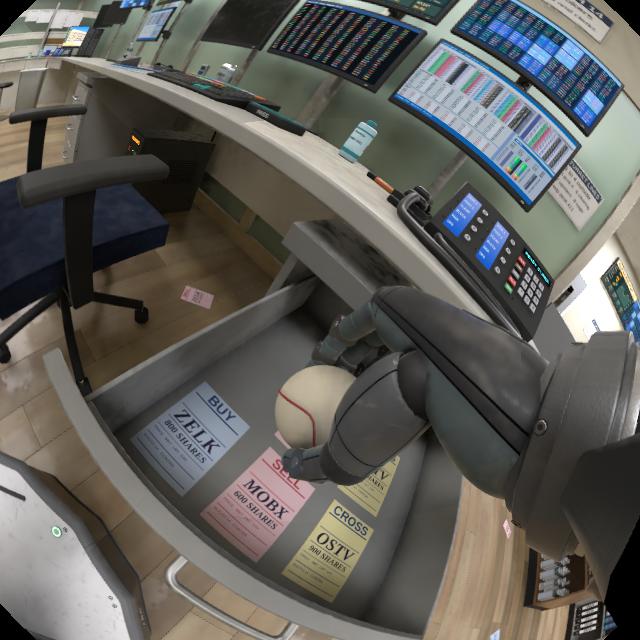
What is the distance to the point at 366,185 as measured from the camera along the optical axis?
37.8 cm

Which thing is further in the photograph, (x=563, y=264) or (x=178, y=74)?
(x=563, y=264)

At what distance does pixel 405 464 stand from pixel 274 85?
5.282ft

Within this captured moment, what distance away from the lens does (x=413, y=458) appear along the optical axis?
0.422 meters

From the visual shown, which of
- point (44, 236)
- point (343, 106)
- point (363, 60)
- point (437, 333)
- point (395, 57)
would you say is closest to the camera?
point (437, 333)

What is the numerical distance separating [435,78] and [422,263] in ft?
2.395

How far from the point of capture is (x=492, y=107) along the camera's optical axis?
0.427 metres

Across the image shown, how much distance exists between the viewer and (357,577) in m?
0.218

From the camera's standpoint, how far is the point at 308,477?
129mm

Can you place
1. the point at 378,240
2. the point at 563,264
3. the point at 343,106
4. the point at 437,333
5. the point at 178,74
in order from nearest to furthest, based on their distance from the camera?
the point at 437,333 → the point at 378,240 → the point at 178,74 → the point at 563,264 → the point at 343,106

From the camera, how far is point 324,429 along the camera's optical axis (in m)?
0.150

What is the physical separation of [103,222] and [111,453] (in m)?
0.537

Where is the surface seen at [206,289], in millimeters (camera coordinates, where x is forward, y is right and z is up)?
(1044, -495, 133)

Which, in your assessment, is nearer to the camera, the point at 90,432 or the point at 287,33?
the point at 90,432

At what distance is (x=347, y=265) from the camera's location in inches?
11.30

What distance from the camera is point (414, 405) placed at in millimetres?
80

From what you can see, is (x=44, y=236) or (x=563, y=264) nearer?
(x=44, y=236)

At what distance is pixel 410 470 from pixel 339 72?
1103mm

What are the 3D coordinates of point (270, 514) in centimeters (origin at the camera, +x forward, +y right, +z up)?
(24.0, -5.8, -23.0)

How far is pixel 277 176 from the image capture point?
1077 millimetres

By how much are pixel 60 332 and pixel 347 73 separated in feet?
4.108

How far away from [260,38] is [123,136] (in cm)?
86.8

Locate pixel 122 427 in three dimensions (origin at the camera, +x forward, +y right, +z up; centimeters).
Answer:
(21.1, -22.0, -12.0)
